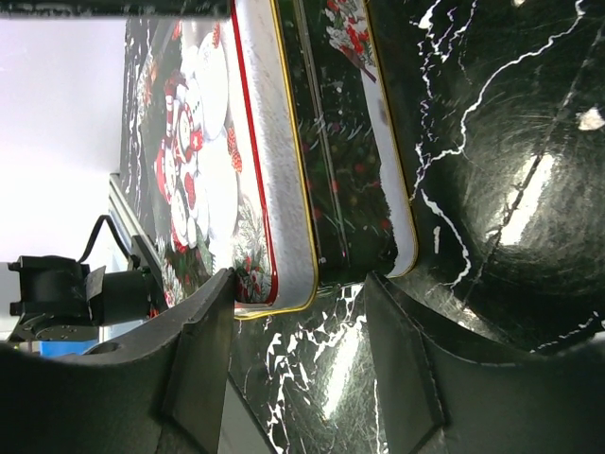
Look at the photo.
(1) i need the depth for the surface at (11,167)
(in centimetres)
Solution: about 57.8 centimetres
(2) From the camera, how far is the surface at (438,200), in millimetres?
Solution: about 152 millimetres
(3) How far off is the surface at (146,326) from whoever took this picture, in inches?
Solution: about 3.5 inches
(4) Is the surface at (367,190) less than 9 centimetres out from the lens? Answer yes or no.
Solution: no
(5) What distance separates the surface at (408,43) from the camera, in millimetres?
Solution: about 159 millimetres
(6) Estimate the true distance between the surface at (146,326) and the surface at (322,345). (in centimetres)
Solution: about 14.5 centimetres
